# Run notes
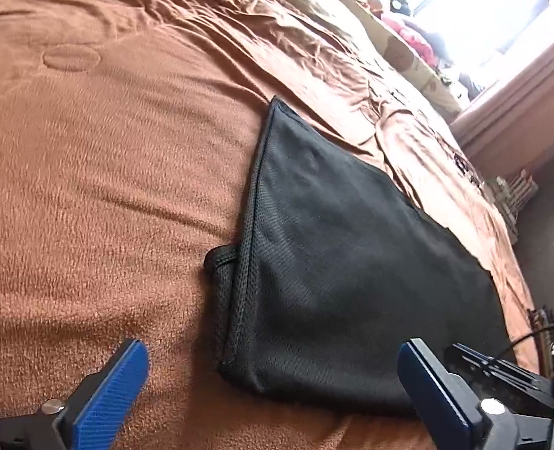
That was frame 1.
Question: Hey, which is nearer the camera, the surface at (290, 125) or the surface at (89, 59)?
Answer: The surface at (89, 59)

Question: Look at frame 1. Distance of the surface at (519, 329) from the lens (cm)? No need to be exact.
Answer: 49 cm

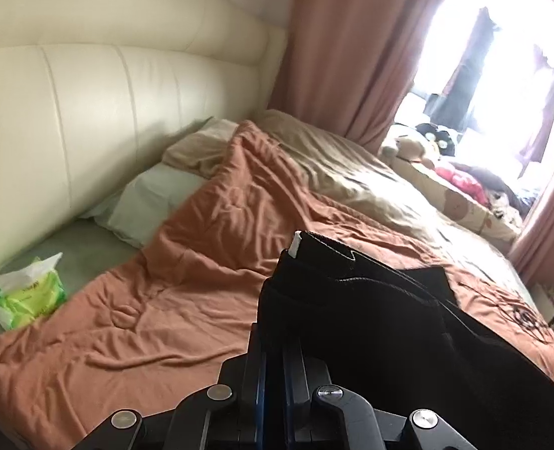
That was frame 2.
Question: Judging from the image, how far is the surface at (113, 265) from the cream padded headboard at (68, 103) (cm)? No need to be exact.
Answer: 32 cm

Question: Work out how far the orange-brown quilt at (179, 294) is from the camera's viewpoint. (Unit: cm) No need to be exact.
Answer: 53 cm

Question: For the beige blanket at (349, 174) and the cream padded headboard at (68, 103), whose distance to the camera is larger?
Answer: The beige blanket

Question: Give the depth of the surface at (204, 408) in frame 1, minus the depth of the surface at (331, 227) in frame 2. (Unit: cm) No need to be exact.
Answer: -85 cm

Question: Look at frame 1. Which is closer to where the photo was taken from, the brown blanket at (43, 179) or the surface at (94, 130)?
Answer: The brown blanket at (43, 179)

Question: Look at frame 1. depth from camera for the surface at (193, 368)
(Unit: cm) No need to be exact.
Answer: 12 cm

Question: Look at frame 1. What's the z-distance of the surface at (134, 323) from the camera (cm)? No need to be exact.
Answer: 11 cm

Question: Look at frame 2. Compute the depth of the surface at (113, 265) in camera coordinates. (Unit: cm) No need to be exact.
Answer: 54 cm

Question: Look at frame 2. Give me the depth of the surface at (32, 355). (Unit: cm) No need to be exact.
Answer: 29 cm

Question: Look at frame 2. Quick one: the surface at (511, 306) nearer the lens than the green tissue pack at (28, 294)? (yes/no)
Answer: No

